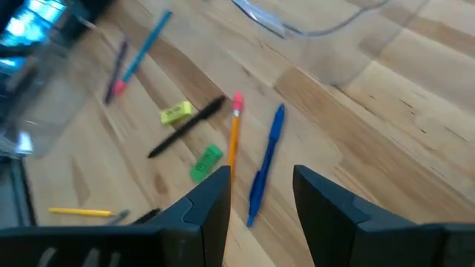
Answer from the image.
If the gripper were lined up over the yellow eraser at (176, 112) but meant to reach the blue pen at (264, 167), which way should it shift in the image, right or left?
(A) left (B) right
(B)

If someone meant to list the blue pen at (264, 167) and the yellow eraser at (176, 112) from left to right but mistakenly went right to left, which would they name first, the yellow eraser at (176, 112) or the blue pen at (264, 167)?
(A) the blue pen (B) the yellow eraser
(A)

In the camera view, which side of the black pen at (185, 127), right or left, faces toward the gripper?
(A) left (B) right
(B)

